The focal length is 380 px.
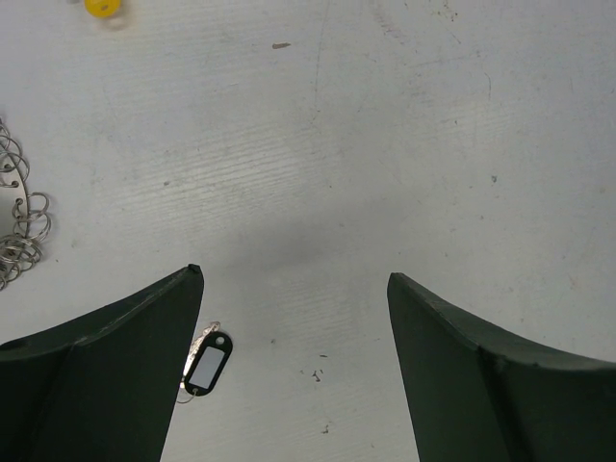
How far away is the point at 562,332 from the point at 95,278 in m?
0.36

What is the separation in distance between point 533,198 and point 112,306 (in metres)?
0.30

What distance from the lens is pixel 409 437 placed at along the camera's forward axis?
293mm

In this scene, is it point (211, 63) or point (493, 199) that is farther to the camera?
point (493, 199)

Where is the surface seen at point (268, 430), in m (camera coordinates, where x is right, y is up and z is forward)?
(-0.028, -0.145, 0.278)

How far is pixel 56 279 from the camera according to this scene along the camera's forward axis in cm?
25.3

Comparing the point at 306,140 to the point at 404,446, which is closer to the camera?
the point at 306,140

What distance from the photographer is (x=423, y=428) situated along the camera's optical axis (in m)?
0.10

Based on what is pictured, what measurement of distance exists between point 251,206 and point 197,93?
84mm

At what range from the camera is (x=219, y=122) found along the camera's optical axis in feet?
0.85

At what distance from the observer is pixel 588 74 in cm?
29.0

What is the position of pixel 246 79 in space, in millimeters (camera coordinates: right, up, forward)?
(-41, 107, 259)

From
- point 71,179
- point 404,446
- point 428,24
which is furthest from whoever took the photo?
point 404,446

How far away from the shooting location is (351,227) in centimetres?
27.5

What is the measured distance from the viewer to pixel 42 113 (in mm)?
245

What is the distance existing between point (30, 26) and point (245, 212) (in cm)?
18.1

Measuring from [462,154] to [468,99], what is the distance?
0.04m

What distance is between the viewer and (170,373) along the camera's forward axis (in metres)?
0.12

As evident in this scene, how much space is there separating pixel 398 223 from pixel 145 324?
213mm

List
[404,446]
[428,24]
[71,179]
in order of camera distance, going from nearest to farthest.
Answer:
[71,179] → [428,24] → [404,446]

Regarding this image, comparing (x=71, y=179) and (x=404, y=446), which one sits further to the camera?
(x=404, y=446)

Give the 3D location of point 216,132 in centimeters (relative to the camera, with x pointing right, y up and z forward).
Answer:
(-6.2, 7.1, 25.9)

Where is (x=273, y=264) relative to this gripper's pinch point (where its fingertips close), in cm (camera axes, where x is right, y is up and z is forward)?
(-1.8, -0.3, 12.1)

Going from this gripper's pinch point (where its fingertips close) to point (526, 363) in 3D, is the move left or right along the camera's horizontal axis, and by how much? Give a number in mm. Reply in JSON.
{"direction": "right", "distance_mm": 43}

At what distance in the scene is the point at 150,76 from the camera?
0.25m

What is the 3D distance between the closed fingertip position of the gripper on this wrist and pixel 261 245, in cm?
12.2

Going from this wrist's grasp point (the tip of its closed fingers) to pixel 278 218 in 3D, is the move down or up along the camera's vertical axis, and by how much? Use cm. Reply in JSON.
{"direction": "up", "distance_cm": 2.9}
